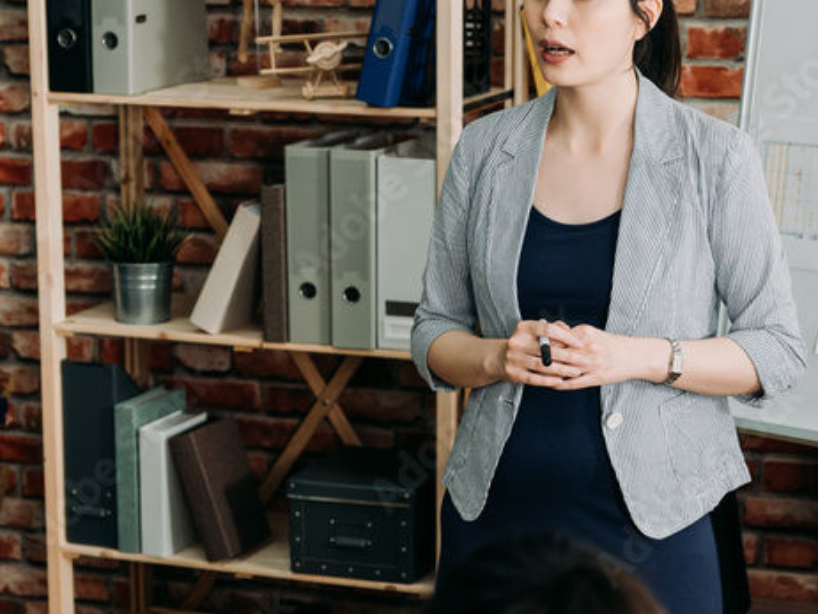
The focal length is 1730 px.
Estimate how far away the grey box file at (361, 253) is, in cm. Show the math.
Edges: (363, 136), (347, 348)
Physical span ≈ 36.1 cm
Span in pixels = √((363 - 347)² + (348 - 136)²) = 213 px
Distance = focal length × physical span / span in pixels = 1730 × 36.1 / 213 = 293.2 cm
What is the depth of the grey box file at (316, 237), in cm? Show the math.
Edges: (320, 136), (297, 342)
Physical span ≈ 35.7 cm
Span in pixels = √((320 - 297)² + (342 - 136)²) = 207 px
Distance = focal length × physical span / span in pixels = 1730 × 35.7 / 207 = 298.4 cm
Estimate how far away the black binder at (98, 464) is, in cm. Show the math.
Edges: (100, 364), (100, 545)
Physical span ≈ 34.0 cm
Span in pixels = 545 - 364 = 181 px
Distance = focal length × physical span / span in pixels = 1730 × 34.0 / 181 = 325.0 cm
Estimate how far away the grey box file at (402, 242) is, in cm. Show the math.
Edges: (404, 142), (404, 349)
Physical span ≈ 34.6 cm
Span in pixels = 349 - 142 = 207 px
Distance = focal length × physical span / span in pixels = 1730 × 34.6 / 207 = 289.2 cm
